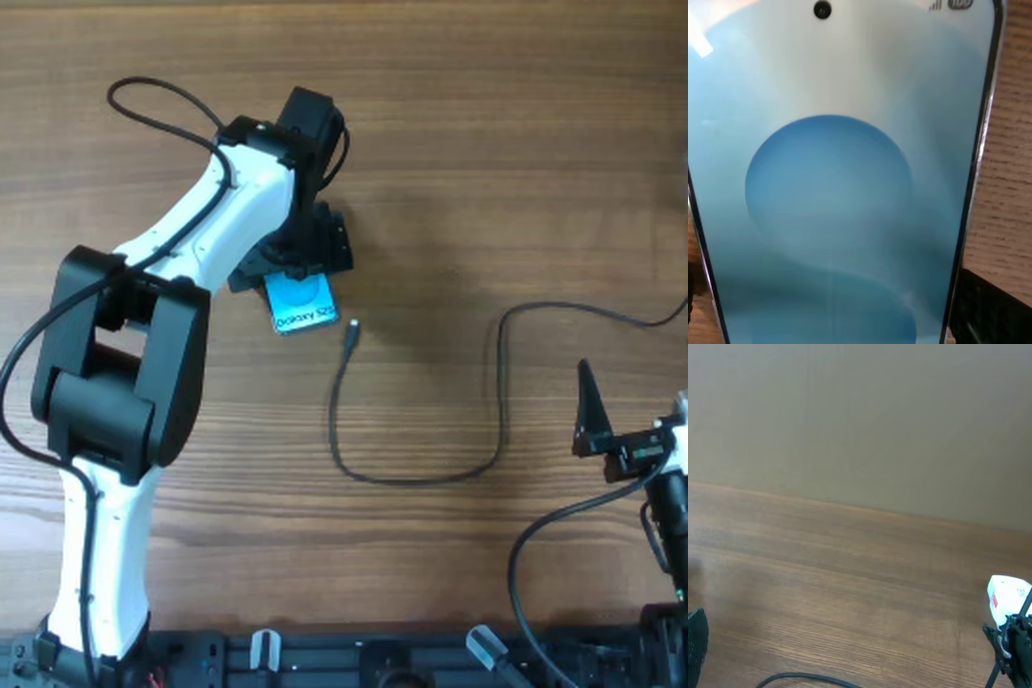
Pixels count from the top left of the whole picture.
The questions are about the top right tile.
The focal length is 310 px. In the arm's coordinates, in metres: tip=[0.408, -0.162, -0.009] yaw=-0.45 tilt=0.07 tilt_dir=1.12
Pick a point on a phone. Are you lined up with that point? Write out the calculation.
Phone: pixel (828, 181)
Going straight down, the gripper lands at: (821, 283)
Gap right in the image ≈ 0.002 m
Gap up in the image ≈ 0.037 m
Image right, in the arm's axes = (cos(yaw), sin(yaw)) = (cos(-0.45), sin(-0.45)) = (0.900, -0.435)
Image up, in the arm's axes = (-sin(yaw), cos(yaw)) = (0.435, 0.900)
Move = gap right · image right + gap up · image up = 0.002 · (0.900, -0.435) + 0.037 · (0.435, 0.900) = (0.018, 0.032) m
Goal = tip + move = (0.408, -0.162) + (0.018, 0.032) = (0.426, -0.130) m
Distance to move = √(0.018² + 0.032²) = 0.037 m
Lined up (within 0.02 m)? 0.037 ≥ 0.02, so no
